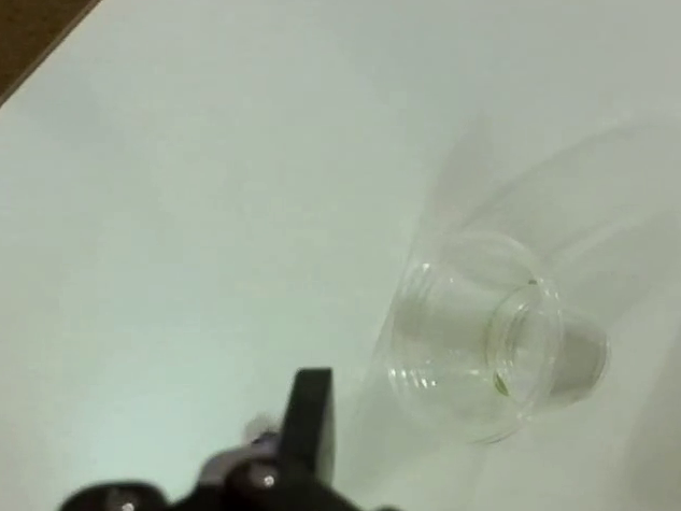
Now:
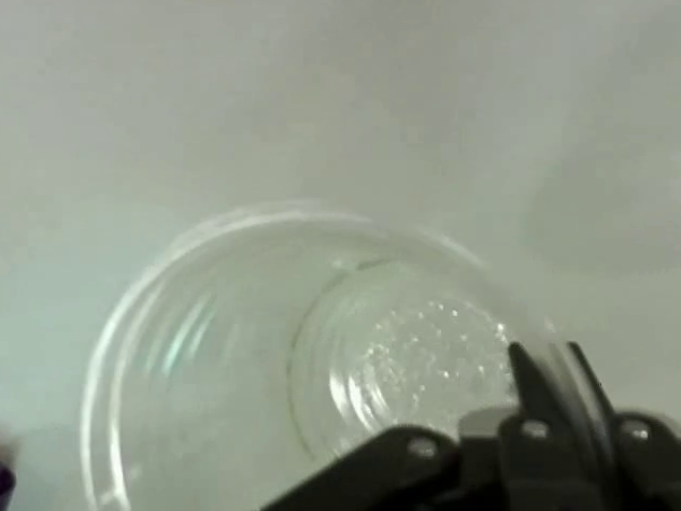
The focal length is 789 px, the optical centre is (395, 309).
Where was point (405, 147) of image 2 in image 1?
[471, 176]
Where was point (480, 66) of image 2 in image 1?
[503, 117]
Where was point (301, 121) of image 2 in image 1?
[411, 175]
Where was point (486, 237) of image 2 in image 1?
[530, 219]
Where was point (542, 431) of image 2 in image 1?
on the gripper
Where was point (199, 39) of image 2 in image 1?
[349, 143]
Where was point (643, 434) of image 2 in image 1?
on the gripper
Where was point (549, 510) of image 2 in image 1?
on the gripper
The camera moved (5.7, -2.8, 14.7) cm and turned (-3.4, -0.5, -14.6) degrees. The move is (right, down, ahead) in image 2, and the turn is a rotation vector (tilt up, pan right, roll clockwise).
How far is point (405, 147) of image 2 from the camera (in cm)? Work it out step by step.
Match in image 1: (471, 176)
Lens distortion: small
Corrected for the turn = (471, 176) rotated by (3.4, 0.5, 14.6) degrees = (516, 152)
Disparity in x = 516 - 405 = 111 px
Pixels from centre = 516 - 395 = 121 px
Depth = (focal length * move right - pixels from centre * move ahead) / disparity = (789 * 5.7 - 121 * 14.7) / 111 = (4497.3 - 1778.7) / 111 = 2718.6 / 111 = 24.5 cm
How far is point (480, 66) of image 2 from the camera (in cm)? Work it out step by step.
Match in image 1: (503, 117)
Lens distortion: small
Corrected for the turn = (503, 117) rotated by (3.4, 0.5, 14.6) degrees = (563, 102)
Disparity in x = 563 - 480 = 83 px
Pixels from centre = 563 - 395 = 168 px
Depth = (focal length * move right - pixels from centre * move ahead) / disparity = (789 * 5.7 - 168 * 14.7) / 83 = (4497.3 - 2469.6) / 83 = 2027.7 / 83 = 24.4 cm
